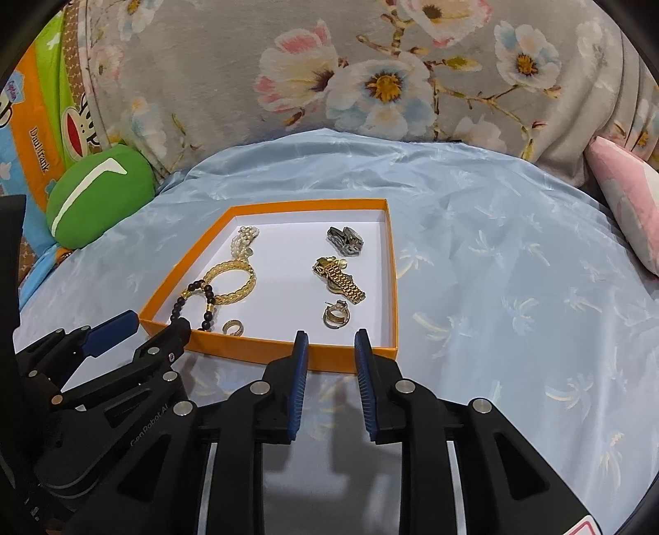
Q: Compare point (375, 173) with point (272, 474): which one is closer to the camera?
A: point (272, 474)
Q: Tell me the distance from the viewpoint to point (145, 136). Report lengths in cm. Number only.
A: 45.9
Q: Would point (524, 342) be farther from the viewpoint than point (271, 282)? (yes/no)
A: No
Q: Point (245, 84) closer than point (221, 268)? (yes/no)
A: No
